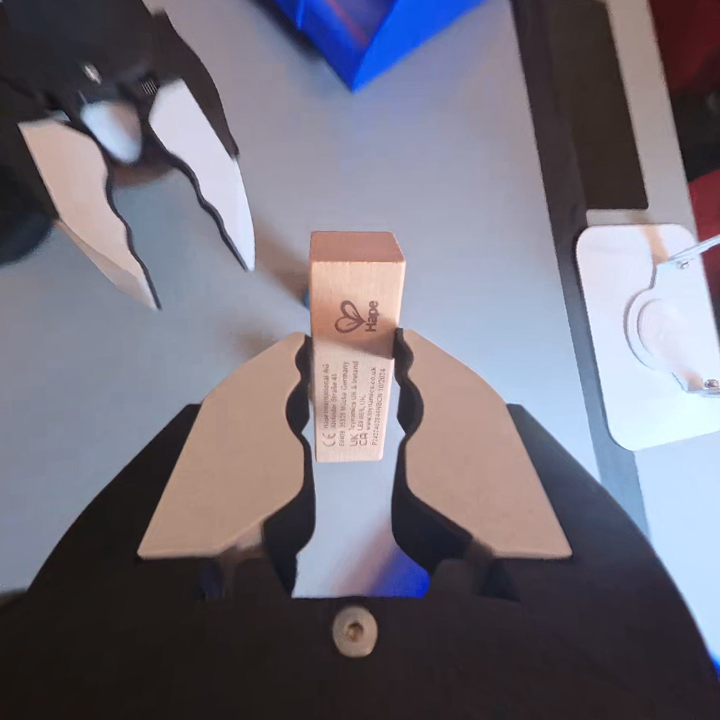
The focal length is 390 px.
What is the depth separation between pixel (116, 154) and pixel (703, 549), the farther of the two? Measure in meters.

0.185 metres

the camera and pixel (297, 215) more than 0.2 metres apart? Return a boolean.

true

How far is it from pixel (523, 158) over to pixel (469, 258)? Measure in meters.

0.128 metres

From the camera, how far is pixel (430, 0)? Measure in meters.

0.285 metres

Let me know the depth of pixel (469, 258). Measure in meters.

0.356 metres

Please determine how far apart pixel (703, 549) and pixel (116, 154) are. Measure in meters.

0.600 metres

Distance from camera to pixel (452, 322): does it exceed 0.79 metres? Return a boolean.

false

